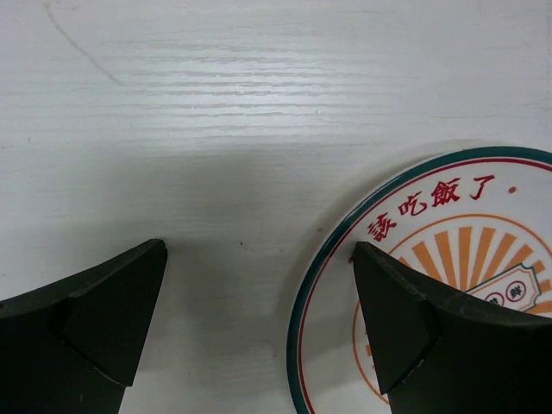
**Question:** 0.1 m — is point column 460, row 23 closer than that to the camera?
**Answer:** nope

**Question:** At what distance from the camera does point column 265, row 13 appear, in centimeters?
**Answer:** Roughly 14 cm.

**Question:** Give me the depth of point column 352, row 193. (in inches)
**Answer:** Roughly 6 in.

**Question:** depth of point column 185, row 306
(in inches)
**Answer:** 6 in.

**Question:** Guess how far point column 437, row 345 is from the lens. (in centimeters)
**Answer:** Roughly 7 cm from the viewpoint.

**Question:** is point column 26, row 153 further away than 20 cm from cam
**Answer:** nope

